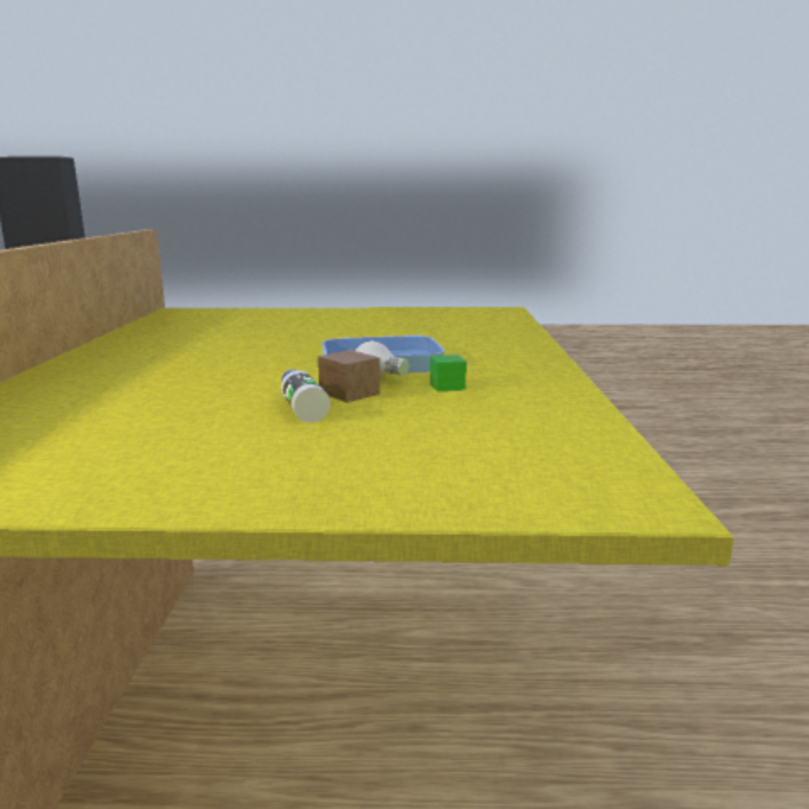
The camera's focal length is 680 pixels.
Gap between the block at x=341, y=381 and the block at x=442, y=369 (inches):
3.2 in
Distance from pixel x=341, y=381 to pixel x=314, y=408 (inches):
3.7 in
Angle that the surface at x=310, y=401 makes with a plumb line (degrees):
0 degrees
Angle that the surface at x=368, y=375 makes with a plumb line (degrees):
0 degrees
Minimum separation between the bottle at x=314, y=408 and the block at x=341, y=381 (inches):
0.9 in
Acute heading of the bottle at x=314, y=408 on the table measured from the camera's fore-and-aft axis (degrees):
20 degrees
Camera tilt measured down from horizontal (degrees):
18 degrees
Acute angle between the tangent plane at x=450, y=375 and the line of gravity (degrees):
0 degrees
